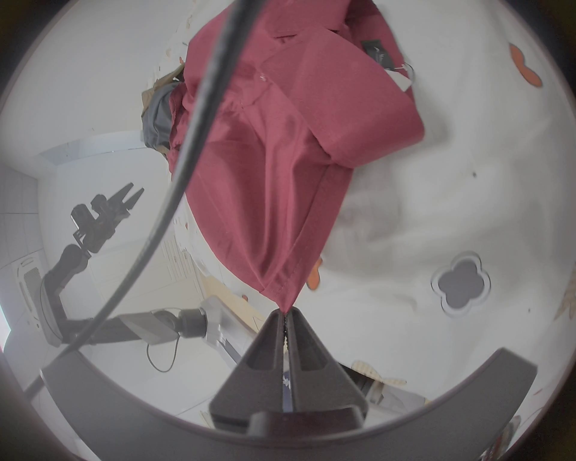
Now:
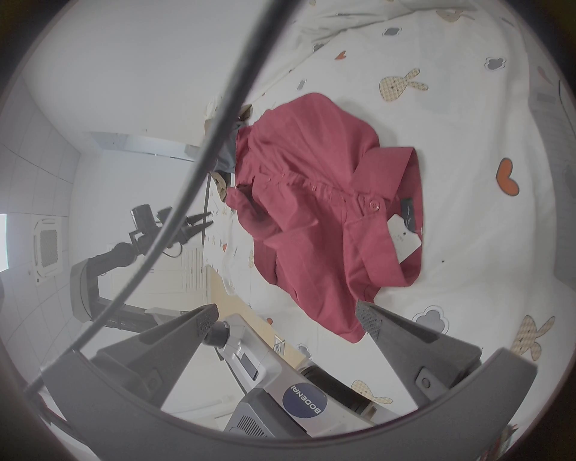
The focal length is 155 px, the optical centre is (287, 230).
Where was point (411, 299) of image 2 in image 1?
[428, 242]
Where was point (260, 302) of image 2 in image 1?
[230, 277]
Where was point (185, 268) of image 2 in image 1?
[169, 258]
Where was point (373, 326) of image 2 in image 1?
on the gripper
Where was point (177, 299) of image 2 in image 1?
[170, 292]
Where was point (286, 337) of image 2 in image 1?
[265, 314]
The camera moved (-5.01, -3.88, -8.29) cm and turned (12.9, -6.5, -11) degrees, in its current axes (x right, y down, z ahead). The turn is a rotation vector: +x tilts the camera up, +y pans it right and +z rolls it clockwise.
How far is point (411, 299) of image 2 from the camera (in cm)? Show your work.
Same point in image 1: (428, 242)
Lens distortion: too large to triangulate
Depth by eye ≈ 15.2 cm
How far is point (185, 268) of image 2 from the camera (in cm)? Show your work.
Same point in image 1: (169, 258)
Lens distortion: too large to triangulate
Depth by eye ≈ 241.1 cm
